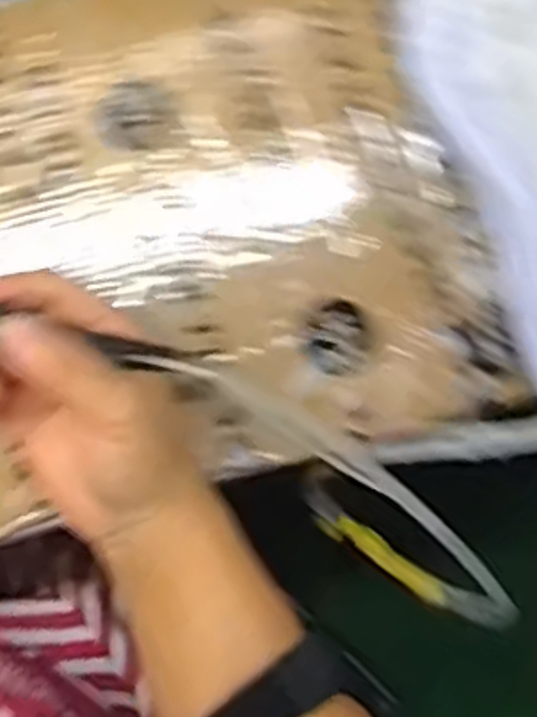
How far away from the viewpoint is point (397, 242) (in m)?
0.450

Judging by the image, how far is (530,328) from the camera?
445 millimetres

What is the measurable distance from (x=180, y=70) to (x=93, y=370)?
0.510ft

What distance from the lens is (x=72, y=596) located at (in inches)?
22.59

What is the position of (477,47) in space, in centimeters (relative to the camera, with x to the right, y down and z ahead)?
(9.4, -13.9, 44.0)

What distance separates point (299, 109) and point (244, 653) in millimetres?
230

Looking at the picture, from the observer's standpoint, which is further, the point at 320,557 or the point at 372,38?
the point at 320,557

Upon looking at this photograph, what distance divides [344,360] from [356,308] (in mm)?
24

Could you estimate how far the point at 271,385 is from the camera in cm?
44.0

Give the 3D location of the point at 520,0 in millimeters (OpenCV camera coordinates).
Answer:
(112, -159, 435)

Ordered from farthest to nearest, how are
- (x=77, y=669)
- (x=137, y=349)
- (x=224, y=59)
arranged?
(x=77, y=669) → (x=224, y=59) → (x=137, y=349)

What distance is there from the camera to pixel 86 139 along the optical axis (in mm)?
436

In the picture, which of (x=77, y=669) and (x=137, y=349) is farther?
(x=77, y=669)

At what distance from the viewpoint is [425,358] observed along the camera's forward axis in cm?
44.5

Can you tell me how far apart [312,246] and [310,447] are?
8.7 centimetres

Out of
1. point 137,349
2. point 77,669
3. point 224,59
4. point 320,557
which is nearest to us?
point 137,349

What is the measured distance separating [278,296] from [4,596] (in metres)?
0.265

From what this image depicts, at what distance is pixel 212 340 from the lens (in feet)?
1.446

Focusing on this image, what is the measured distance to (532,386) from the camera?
0.443 m

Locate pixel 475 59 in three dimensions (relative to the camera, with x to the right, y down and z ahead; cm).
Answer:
(9.3, -13.4, 44.1)

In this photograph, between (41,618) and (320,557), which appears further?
(320,557)

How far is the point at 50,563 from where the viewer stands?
1.915ft

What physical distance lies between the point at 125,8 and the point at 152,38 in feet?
0.064
